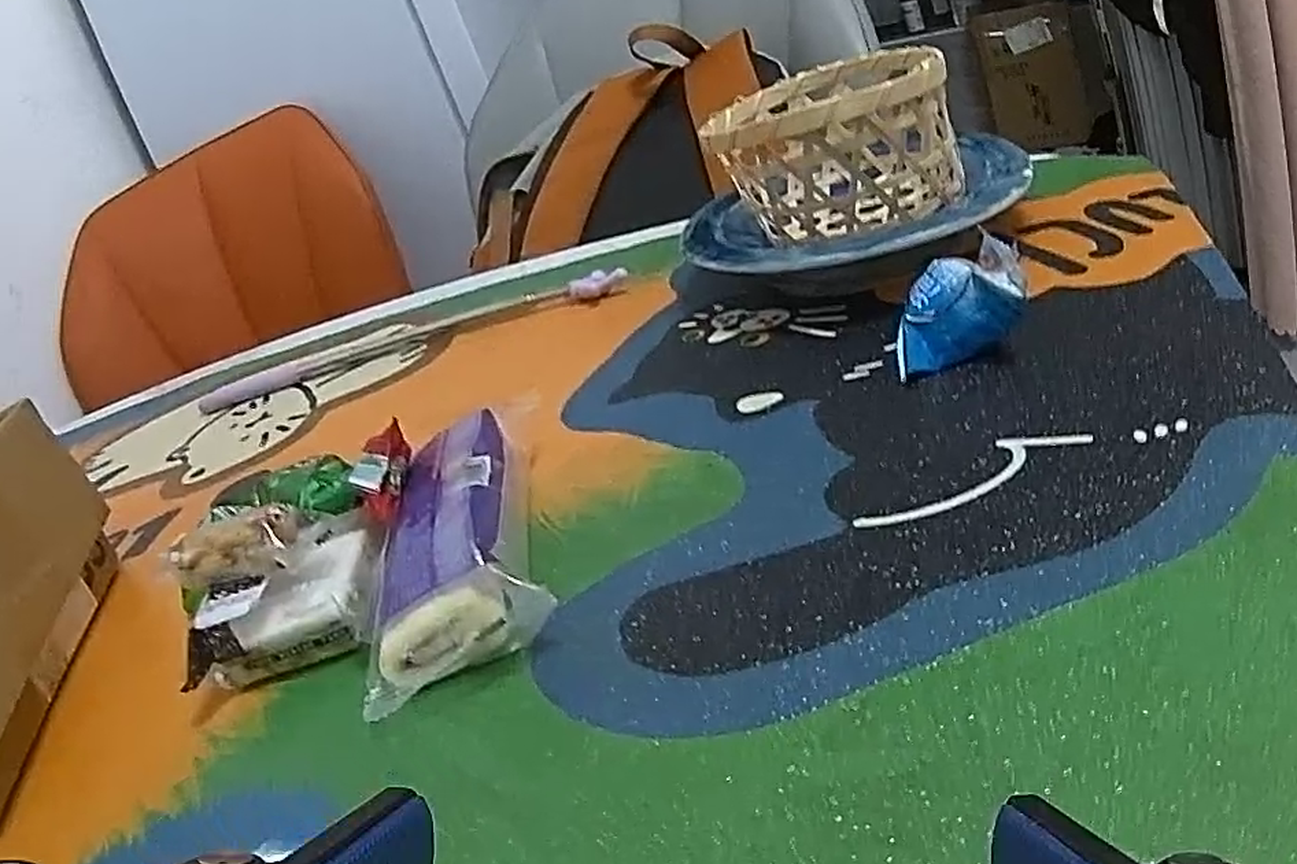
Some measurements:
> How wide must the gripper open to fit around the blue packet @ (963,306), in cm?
3.6 cm
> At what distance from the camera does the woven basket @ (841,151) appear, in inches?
15.3 in
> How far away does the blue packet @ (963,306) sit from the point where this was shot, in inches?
13.3 in
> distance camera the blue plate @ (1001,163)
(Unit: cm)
42.6 cm
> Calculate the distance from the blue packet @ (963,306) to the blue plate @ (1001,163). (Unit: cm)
13.4 cm
